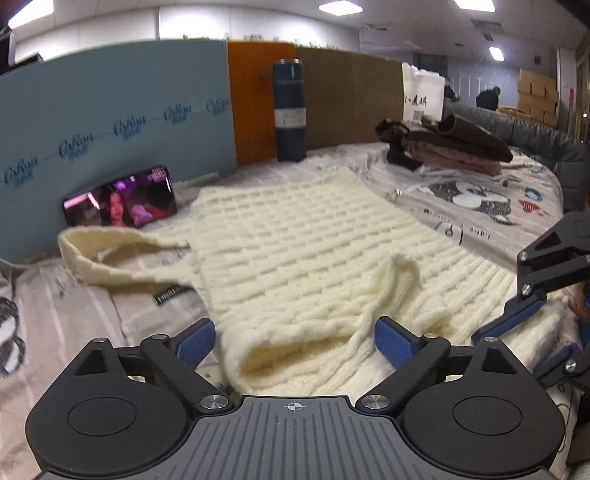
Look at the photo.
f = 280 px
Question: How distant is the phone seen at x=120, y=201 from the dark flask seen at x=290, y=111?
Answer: 36.9 centimetres

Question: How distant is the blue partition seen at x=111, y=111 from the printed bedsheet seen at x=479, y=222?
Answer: 51.1 centimetres

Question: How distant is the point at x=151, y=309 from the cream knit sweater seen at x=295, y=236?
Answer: 14.1 centimetres

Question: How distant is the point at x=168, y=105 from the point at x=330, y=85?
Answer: 43.9 centimetres

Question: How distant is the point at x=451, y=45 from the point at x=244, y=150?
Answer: 627.3 centimetres

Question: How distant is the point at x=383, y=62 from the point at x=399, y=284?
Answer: 80.3 centimetres

